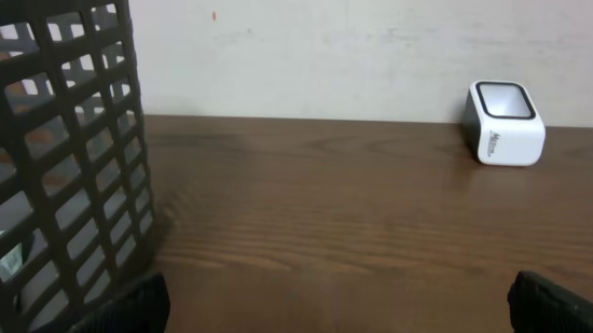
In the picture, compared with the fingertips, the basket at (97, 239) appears higher.
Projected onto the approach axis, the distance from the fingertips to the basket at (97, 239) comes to 4.5 in.
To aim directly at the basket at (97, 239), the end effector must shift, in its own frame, down.
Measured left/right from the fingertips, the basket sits 6.2 in to the left.
